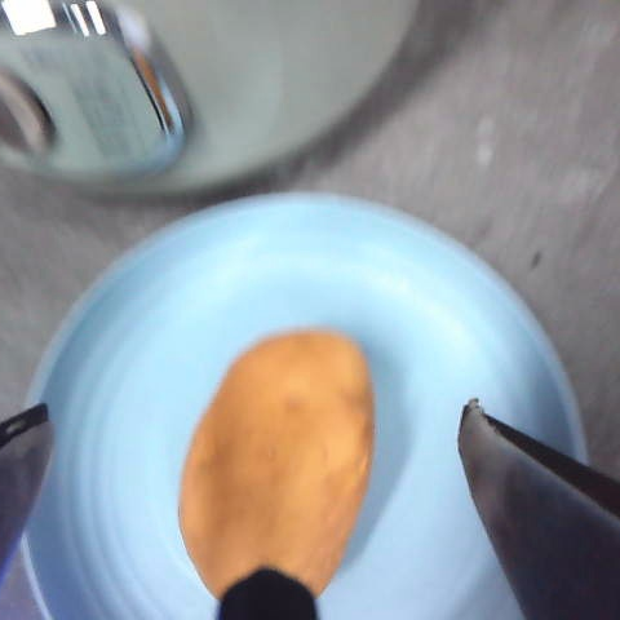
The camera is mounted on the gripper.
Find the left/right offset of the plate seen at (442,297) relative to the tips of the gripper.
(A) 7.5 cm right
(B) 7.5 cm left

(A) 7.5 cm right

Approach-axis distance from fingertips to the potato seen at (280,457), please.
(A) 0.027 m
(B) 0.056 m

(A) 0.027 m

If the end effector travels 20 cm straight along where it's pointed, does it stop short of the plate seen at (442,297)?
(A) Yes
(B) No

(B) No

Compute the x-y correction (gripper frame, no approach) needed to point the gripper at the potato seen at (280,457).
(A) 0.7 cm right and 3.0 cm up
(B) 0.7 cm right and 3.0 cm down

(B) 0.7 cm right and 3.0 cm down

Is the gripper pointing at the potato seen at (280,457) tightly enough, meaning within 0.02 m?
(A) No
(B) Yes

(A) No

